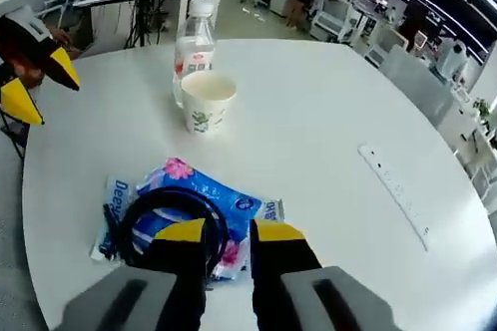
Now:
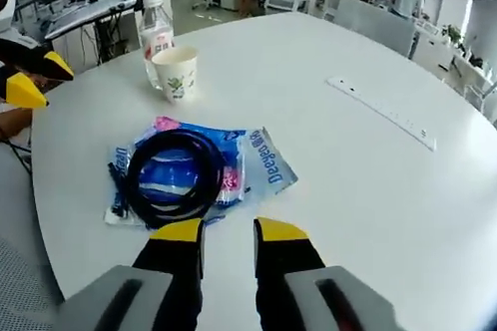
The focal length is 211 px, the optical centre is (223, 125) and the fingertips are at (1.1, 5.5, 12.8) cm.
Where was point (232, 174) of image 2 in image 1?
[233, 250]
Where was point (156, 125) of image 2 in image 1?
[166, 167]
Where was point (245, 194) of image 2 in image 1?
[239, 273]
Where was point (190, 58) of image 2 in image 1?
[224, 97]
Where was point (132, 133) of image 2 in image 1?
[139, 164]
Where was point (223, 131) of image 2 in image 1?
[237, 192]
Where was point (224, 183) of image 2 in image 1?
[222, 257]
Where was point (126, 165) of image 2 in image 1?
[122, 207]
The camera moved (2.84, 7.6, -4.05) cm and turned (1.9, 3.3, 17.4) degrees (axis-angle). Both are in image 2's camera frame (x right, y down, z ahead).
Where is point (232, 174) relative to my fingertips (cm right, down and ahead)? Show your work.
Match in image 1: (233, 250)
Lens distortion: too large to triangulate
Estimated depth ≈ 22.0 cm
Right of the camera = (x - centre x) · depth / focal length = (232 - 223) · 22.0 / 211 = 0.9 cm
Down from the camera = (y - centre y) · depth / focal length = (174 - 125) · 22.0 / 211 = 5.1 cm
From the fingertips = (right, down, depth) - fingertips = (0.9, 5.1, 22.0) - (1.1, 5.5, 12.8) = (-0.2, -0.4, 9.2) cm
Would closing now pinch that exact spot? no
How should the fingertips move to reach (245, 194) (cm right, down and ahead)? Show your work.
Match in image 1: (239, 273)
Lens distortion: too large to triangulate
Estimated depth ≈ 21.5 cm
Right of the camera ≈ 2.3 cm
Down from the camera ≈ 7.3 cm
From the fingertips = (right, down, depth) - fingertips = (2.3, 7.3, 21.5) - (1.1, 5.5, 12.8) = (1.2, 1.8, 8.7) cm
Would closing now pinch that exact spot? no
